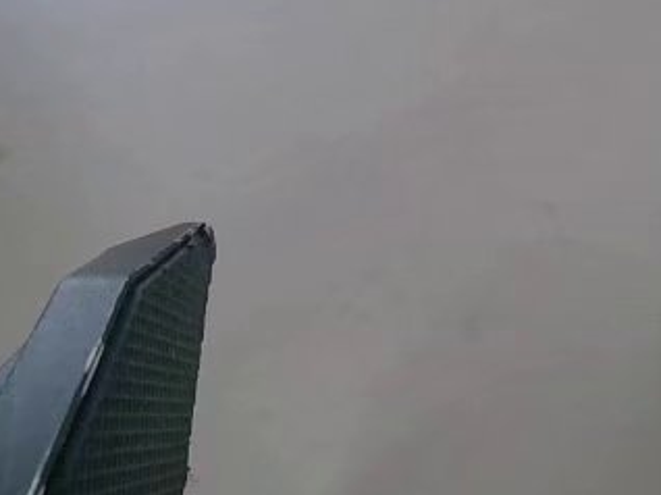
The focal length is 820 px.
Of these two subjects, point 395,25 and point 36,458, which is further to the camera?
point 395,25

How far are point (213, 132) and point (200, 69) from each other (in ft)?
0.100

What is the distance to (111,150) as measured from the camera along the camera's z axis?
25.9 cm

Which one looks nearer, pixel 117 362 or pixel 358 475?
pixel 117 362

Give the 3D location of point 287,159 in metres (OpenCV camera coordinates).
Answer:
(-0.012, -0.026, 0.237)

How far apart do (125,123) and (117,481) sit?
0.208m

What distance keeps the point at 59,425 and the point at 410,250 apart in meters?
0.152

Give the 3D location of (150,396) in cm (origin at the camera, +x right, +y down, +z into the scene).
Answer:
(-1.7, 1.4, 7.9)

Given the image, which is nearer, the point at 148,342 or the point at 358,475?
the point at 148,342

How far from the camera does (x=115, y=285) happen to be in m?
0.079

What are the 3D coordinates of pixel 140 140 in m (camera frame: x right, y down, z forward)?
(-0.059, -0.034, 0.258)

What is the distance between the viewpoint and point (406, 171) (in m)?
0.224

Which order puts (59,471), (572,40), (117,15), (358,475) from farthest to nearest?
(117,15) → (572,40) → (358,475) → (59,471)

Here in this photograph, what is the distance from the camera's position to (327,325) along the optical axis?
203 millimetres

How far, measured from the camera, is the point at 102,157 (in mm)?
258

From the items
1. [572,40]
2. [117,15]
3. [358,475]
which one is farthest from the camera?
[117,15]

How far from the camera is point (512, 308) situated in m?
0.192

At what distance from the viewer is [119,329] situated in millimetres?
73

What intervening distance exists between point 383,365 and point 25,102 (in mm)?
166

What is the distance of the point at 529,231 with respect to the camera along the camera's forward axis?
204 millimetres

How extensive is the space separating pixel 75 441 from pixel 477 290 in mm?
145

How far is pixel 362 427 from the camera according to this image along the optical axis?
18.3 cm
